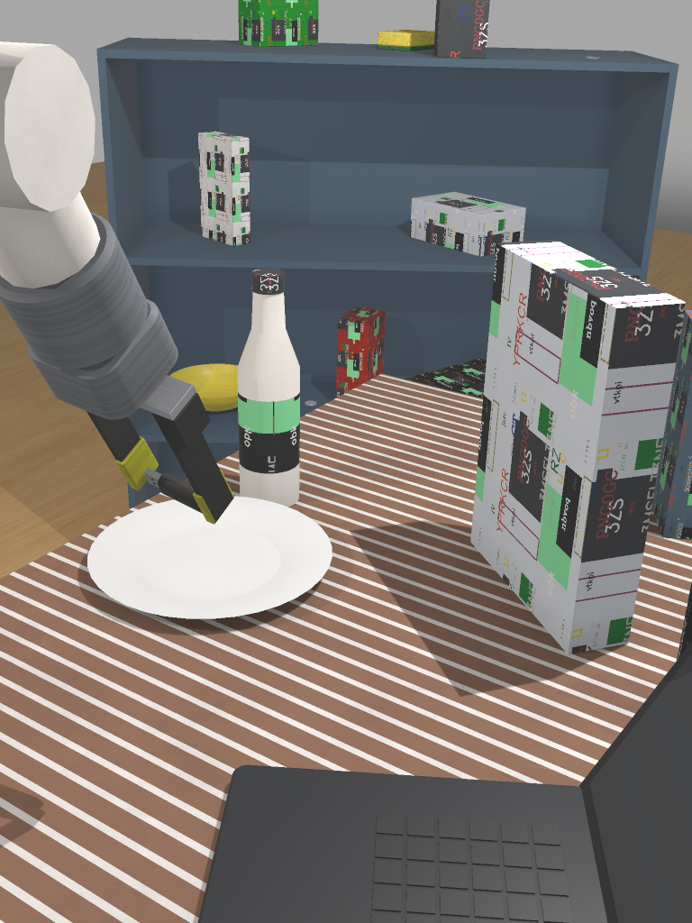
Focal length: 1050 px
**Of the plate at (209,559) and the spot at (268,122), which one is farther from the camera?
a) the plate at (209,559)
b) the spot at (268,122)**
b) the spot at (268,122)

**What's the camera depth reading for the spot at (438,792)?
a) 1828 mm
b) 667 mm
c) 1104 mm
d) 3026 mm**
b) 667 mm

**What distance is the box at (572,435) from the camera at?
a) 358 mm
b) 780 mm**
b) 780 mm

